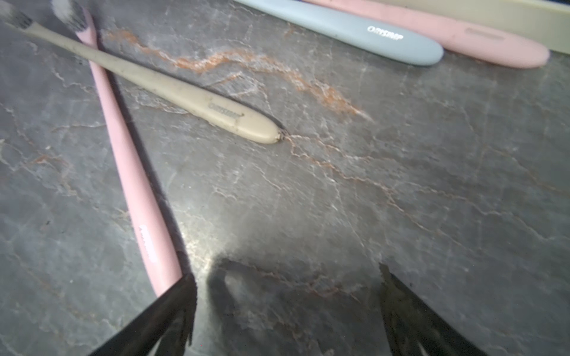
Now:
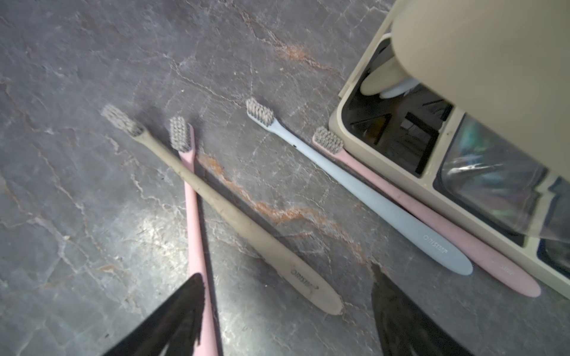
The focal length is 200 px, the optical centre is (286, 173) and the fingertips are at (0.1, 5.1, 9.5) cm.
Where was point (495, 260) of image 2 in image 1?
[471, 31]
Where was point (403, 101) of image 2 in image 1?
out of view
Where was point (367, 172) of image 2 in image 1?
out of view
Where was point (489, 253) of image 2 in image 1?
[461, 25]
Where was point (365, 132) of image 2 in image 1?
out of view
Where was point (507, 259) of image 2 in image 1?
[489, 27]
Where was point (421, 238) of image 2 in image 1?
[366, 33]
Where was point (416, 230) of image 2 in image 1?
[357, 26]
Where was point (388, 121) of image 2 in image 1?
out of view
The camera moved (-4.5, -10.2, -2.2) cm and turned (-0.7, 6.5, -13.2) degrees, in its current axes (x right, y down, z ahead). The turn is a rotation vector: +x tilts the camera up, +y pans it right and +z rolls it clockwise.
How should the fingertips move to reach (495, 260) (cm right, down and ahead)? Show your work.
Same point in image 1: (471, 31)
Lens distortion: small
With the camera's turn undone = (471, 31) rotated by (0.7, -6.5, 13.2) degrees = (458, 81)
Disparity in y = 81 - 260 = -179 px
Pixels from centre = 81 - 173 = -92 px
Depth = (focal length * move down - pixels from centre * move ahead) / disparity = (200 * (-10.2) - (-92) * (-2.2)) / (-179) = (-2040 - 202.4) / (-179) = -2242.4 / (-179) = 12.5 cm
Right of the camera ≈ 13.1 cm
Down from the camera ≈ 5.1 cm
From the fingertips = (right, down, depth) - fingertips = (13.1, 5.1, 12.5) - (0.1, 5.1, 9.5) = (13.0, 0.0, 3.0) cm
Would closing now pinch that exact spot? no
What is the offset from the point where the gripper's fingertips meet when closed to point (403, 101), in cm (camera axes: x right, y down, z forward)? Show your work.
Same point in image 1: out of view, so can't triangulate
Estimated depth ≈ 13.6 cm
Right of the camera ≈ 8.0 cm
Down from the camera ≈ -4.5 cm
From the fingertips = (right, down, depth) - fingertips = (8.0, -4.5, 13.6) - (0.1, 5.1, 9.5) = (7.9, -9.6, 4.1) cm
Would closing now pinch that exact spot? no
